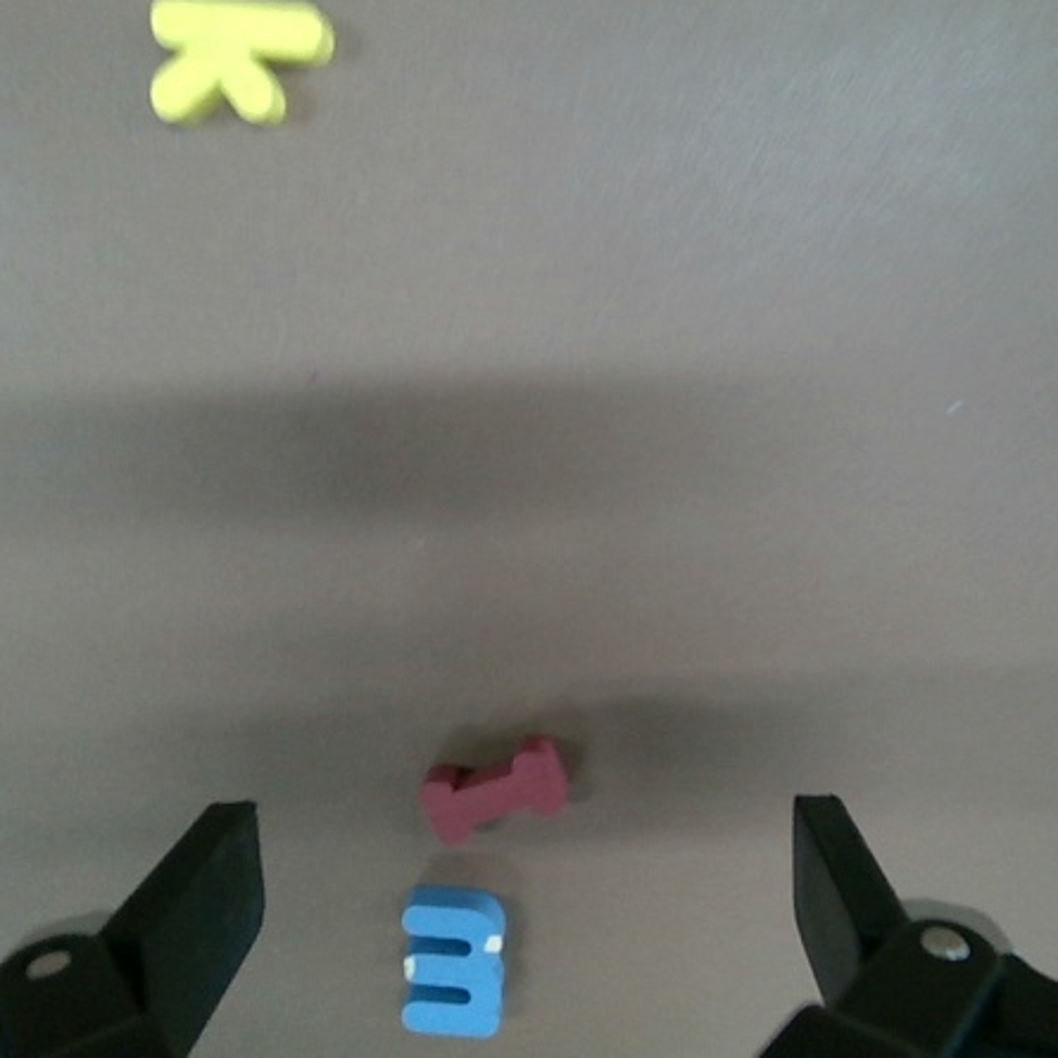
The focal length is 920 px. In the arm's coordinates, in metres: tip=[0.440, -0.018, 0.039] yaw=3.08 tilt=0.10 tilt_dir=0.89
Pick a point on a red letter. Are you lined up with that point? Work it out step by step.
Red letter: pixel (495, 790)
Where the gripper would land: (551, 708)
Offset right in the image ≈ -0.012 m
Offset up in the image ≈ -0.017 m
Image right, in the arm's axes = (cos(yaw), sin(yaw)) = (cos(3.08), sin(3.08)) = (-0.998, 0.062)
Image up, in the arm's axes = (-sin(yaw), cos(yaw)) = (-0.062, -0.998)
Move = offset right × image right + offset up × image up = -0.012 × (-0.998, 0.062) + (-0.017) × (-0.062, -0.998) = (0.013, 0.016) m
Goal = tip + move = (0.440, -0.018) + (0.013, 0.016) = (0.453, -0.002) m
Distance to move = √(0.013² + 0.016²) = 0.021 m
Lined up (within 0.02 m)? 0.021 ≥ 0.02, so no
